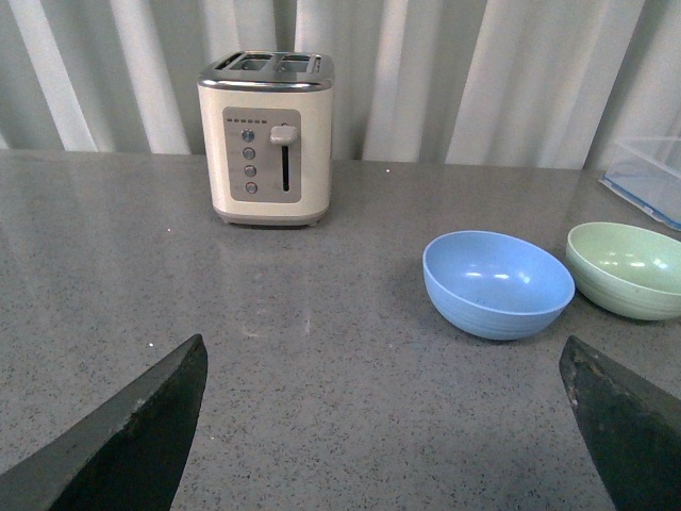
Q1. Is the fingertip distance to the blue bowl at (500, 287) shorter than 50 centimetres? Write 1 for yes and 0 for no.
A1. 1

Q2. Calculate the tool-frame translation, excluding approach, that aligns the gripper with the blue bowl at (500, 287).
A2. 15.5 centimetres to the right and 17.0 centimetres down

